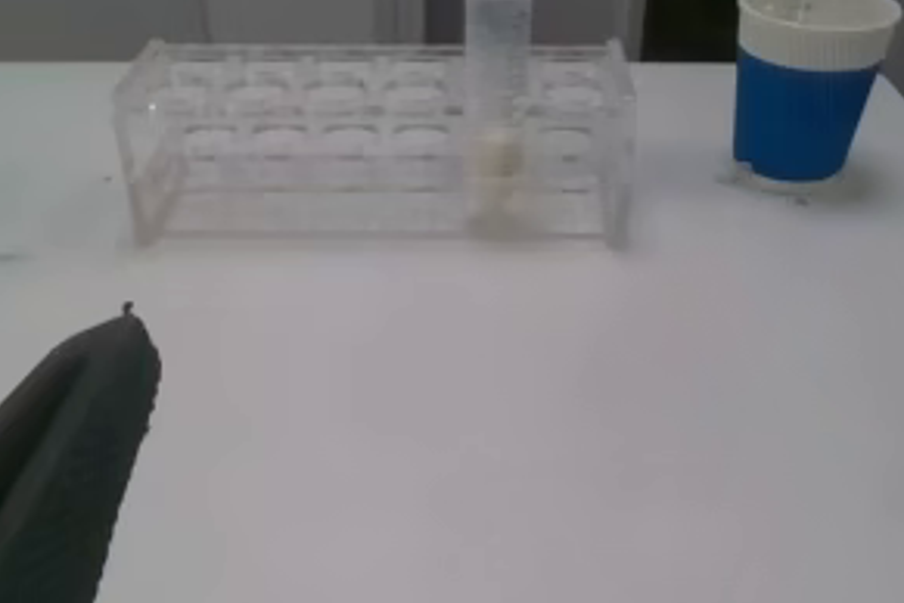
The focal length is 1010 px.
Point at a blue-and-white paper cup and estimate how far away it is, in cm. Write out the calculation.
Pixel: (812, 57)
Endpoints: (736, 78), (870, 85)
Apparent size = √((870 − 736)² + (85 − 78)²) = 134 px
Physical size ≈ 6.4 cm
Depth = focal length × physical size / apparent size = 1010 × 6.4 / 134 = 48.2 cm
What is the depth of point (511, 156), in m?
0.467
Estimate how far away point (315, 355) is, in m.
0.415
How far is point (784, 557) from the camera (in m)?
0.328
